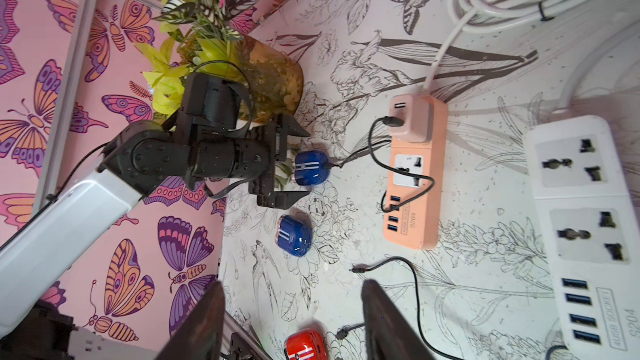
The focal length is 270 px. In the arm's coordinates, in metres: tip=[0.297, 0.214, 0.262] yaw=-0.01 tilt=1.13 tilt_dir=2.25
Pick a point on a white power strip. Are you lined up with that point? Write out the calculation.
White power strip: at (585, 225)
Going straight down, the gripper lands at: (520, 264)
Error right in the picture ≈ 0.051 m
Error up in the picture ≈ 0.029 m
Picture right, in the arm's axes = (cos(yaw), sin(yaw)) = (cos(-0.01), sin(-0.01)) = (1.000, -0.010)
Picture up, in the arm's axes = (-sin(yaw), cos(yaw)) = (0.010, 1.000)
Move = error right * picture right + error up * picture up = 0.051 * (1.000, -0.010) + 0.029 * (0.010, 1.000) = (0.051, 0.028) m
New position = tip + move = (0.297, 0.214) + (0.051, 0.028) = (0.348, 0.242) m
Distance to move = sqrt(0.051^2 + 0.028^2) = 0.058 m
Lined up (within 0.02 m)? 0.058 >= 0.02, so no
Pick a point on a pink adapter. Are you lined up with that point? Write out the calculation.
Pink adapter: at (411, 117)
Going straight down, the gripper lands at: (520, 264)
Error right in the picture ≈ -0.040 m
Error up in the picture ≈ 0.125 m
Picture right, in the arm's axes = (cos(yaw), sin(yaw)) = (cos(-0.01), sin(-0.01)) = (1.000, -0.010)
Picture up, in the arm's axes = (-sin(yaw), cos(yaw)) = (0.010, 1.000)
Move = error right * picture right + error up * picture up = -0.040 * (1.000, -0.010) + 0.125 * (0.010, 1.000) = (-0.039, 0.125) m
New position = tip + move = (0.297, 0.214) + (-0.039, 0.125) = (0.258, 0.339) m
Distance to move = sqrt((-0.039)^2 + 0.125^2) = 0.131 m
Lined up (within 0.02 m)? 0.131 >= 0.02, so no
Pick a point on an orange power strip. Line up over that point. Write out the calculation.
Orange power strip: at (427, 218)
Going straight down, the gripper lands at: (520, 264)
Error right in the picture ≈ -0.064 m
Error up in the picture ≈ 0.038 m
Picture right, in the arm's axes = (cos(yaw), sin(yaw)) = (cos(-0.01), sin(-0.01)) = (1.000, -0.010)
Picture up, in the arm's axes = (-sin(yaw), cos(yaw)) = (0.010, 1.000)
Move = error right * picture right + error up * picture up = -0.064 * (1.000, -0.010) + 0.038 * (0.010, 1.000) = (-0.064, 0.039) m
New position = tip + move = (0.297, 0.214) + (-0.064, 0.039) = (0.233, 0.253) m
Distance to move = sqrt((-0.064)^2 + 0.039^2) = 0.075 m
Lined up already (within 0.02 m)? 0.075 >= 0.02, so no
